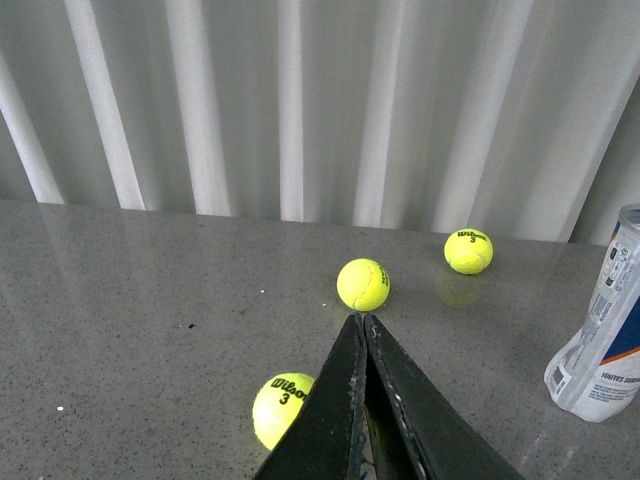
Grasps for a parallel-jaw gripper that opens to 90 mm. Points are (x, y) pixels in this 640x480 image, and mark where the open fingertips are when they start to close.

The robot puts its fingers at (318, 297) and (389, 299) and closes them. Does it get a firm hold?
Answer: No

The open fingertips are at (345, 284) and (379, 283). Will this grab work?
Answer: No

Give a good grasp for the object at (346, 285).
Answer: [[330, 280], [395, 287]]

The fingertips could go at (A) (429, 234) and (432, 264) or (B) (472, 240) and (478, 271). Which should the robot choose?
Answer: B

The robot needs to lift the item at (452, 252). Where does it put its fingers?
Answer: [[438, 248], [498, 258]]

